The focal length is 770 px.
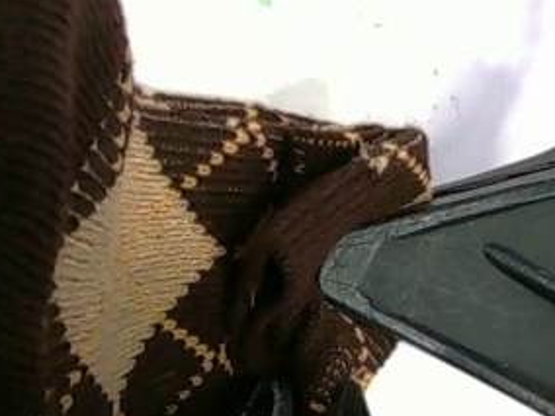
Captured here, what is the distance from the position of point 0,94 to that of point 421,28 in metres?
0.139

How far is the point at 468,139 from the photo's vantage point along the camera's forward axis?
0.240 metres

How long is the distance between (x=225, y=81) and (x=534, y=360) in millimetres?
83

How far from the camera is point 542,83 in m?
0.297

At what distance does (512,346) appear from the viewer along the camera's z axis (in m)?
0.150

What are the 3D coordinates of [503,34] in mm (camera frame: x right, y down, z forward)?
(74, -56, 250)

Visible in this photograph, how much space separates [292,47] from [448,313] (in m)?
0.060

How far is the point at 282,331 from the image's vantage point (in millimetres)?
135

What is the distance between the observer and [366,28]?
17.5 cm

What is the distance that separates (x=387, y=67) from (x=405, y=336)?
72 millimetres

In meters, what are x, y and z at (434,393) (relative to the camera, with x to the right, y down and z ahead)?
(0.054, 0.063, 0.253)

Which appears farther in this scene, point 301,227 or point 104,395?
point 301,227

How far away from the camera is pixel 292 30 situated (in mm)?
151

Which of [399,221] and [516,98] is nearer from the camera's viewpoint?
[399,221]

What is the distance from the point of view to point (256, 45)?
0.468ft

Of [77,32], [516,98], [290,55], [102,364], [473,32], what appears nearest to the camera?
[77,32]

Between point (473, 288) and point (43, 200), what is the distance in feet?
0.300

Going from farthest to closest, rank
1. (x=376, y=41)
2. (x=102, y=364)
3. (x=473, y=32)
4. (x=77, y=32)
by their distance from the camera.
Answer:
(x=473, y=32)
(x=376, y=41)
(x=102, y=364)
(x=77, y=32)

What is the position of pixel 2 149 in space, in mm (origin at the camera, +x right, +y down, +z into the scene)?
(-27, -6, 80)

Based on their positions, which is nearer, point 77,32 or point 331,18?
point 77,32

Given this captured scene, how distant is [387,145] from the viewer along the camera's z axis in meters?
0.142

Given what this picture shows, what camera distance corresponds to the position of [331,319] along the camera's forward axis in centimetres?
14.3

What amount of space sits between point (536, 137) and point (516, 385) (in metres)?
0.177
